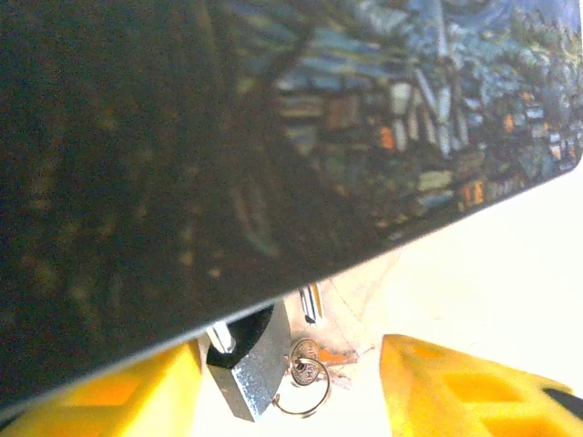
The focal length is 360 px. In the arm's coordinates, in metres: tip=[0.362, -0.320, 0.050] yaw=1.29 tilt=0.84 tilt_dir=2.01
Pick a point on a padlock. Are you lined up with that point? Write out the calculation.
Padlock: at (250, 365)
Where the gripper would land if it went straight down: (275, 349)
Offset right in the image: about -0.010 m
Offset up in the image: about -0.001 m
Image right, in the arm's axes = (cos(yaw), sin(yaw)) = (cos(1.29), sin(1.29)) = (0.277, 0.961)
Image up, in the arm's axes = (-sin(yaw), cos(yaw)) = (-0.961, 0.277)
Move = offset right * image right + offset up * image up = -0.010 * (0.277, 0.961) + (-0.001) * (-0.961, 0.277) = (-0.002, -0.010) m
Target = tip + move = (0.362, -0.320) + (-0.002, -0.010) = (0.360, -0.330) m
Distance to move = sqrt((-0.002)^2 + (-0.010)^2) = 0.010 m
Lined up (within 0.02 m)? 0.010 < 0.02, so yes
